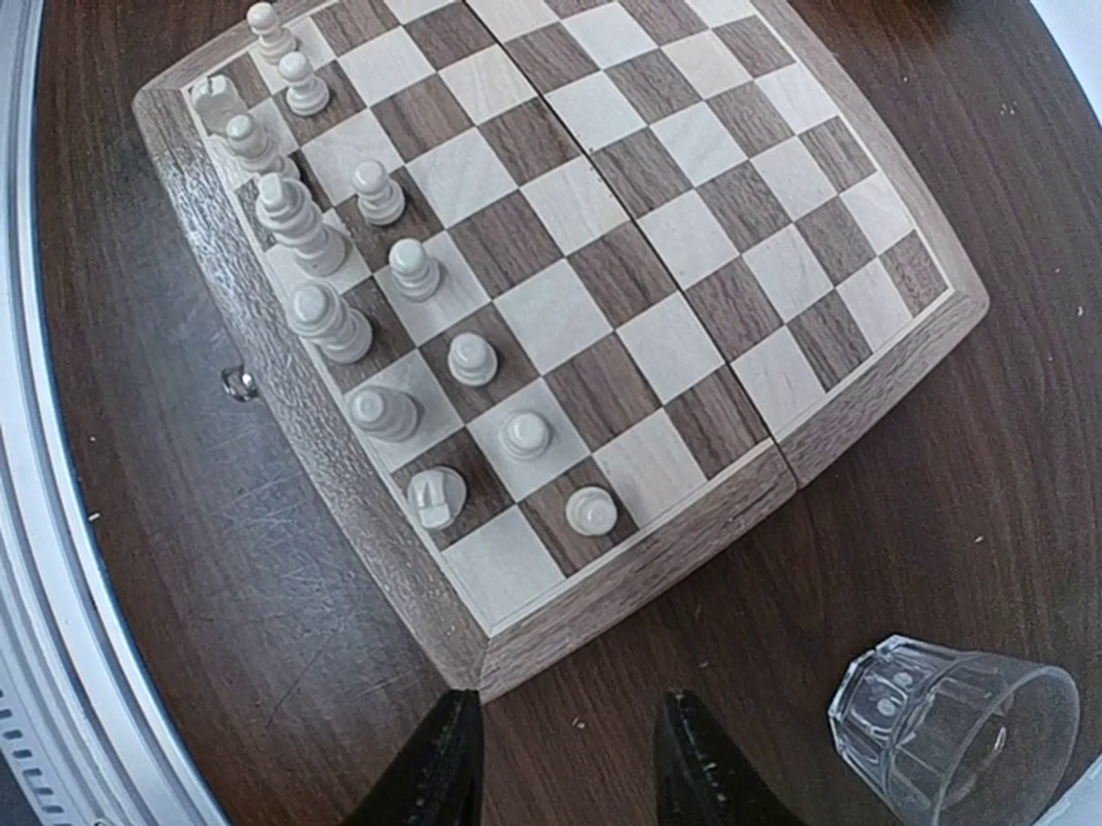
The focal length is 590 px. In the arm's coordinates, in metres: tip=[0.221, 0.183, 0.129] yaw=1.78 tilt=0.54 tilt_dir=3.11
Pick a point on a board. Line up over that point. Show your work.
Board: pixel (706, 265)
Going straight down, the gripper lands at: (529, 604)
Gap right in the picture ≈ 0.066 m
Gap up in the picture ≈ 0.116 m
Picture right, in the arm's axes = (cos(yaw), sin(yaw)) = (cos(1.78), sin(1.78)) = (-0.208, 0.978)
Picture up, in the arm's axes = (-sin(yaw), cos(yaw)) = (-0.978, -0.208)
Move = gap right * picture right + gap up * picture up = 0.066 * (-0.208, 0.978) + 0.116 * (-0.978, -0.208) = (-0.127, 0.040) m
New position = tip + move = (0.221, 0.183) + (-0.127, 0.040) = (0.094, 0.223) m
Length of the move = sqrt((-0.127)^2 + 0.040^2) = 0.133 m
Lined up before the move (within 0.02 m)? 0.133 >= 0.02, so no
